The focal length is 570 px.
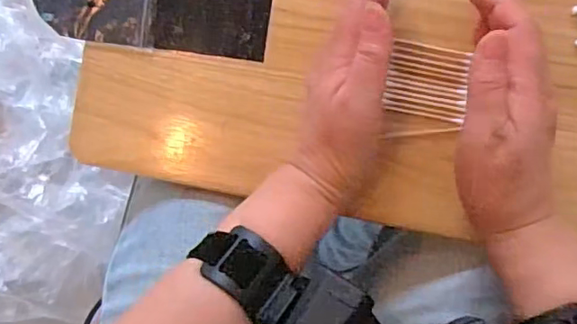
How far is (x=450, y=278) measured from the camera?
16.86 inches

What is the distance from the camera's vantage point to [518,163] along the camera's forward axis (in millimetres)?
319

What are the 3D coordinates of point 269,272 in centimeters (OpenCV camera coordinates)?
(-1.1, 6.0, 31.7)

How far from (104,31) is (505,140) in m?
0.28

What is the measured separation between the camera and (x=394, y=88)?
0.40 m

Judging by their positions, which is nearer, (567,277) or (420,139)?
(567,277)

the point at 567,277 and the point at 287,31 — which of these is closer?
the point at 567,277

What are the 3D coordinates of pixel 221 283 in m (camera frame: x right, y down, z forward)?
(-0.036, 0.066, 0.313)

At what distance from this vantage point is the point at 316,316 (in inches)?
12.27

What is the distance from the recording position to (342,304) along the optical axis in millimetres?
312

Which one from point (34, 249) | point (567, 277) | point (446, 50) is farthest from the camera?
point (34, 249)

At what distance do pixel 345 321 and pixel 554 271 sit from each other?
123 mm

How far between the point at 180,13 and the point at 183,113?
75 mm

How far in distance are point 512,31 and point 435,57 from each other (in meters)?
0.07

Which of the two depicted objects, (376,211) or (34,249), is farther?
(34,249)

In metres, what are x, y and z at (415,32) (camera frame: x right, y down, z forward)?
(0.088, -0.090, 0.393)

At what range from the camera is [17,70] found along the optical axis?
0.83 m

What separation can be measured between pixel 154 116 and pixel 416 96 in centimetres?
18.7

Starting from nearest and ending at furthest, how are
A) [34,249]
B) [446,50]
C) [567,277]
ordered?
[567,277] < [446,50] < [34,249]

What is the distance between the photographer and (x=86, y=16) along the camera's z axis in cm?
41.2

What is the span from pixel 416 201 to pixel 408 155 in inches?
1.31

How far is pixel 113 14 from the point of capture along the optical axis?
0.41 metres

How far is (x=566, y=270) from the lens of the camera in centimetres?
32.9
